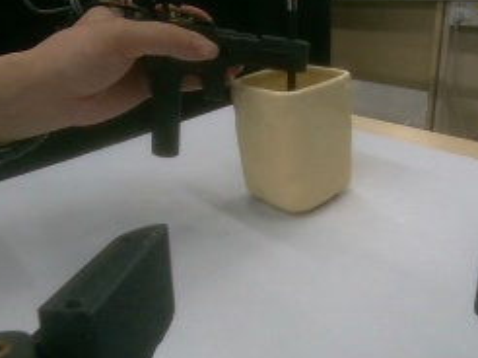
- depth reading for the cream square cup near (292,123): 33.1 cm.
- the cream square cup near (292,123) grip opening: 9.7 cm.
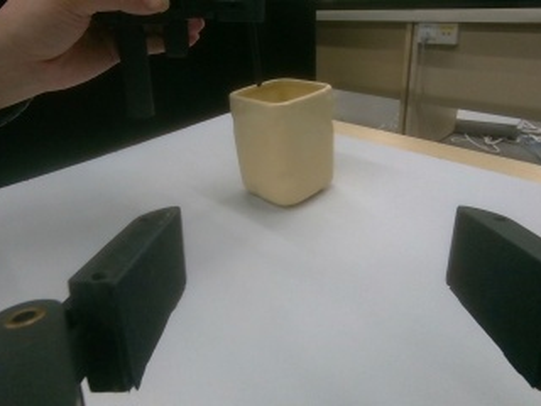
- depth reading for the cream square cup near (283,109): 32.5 cm.
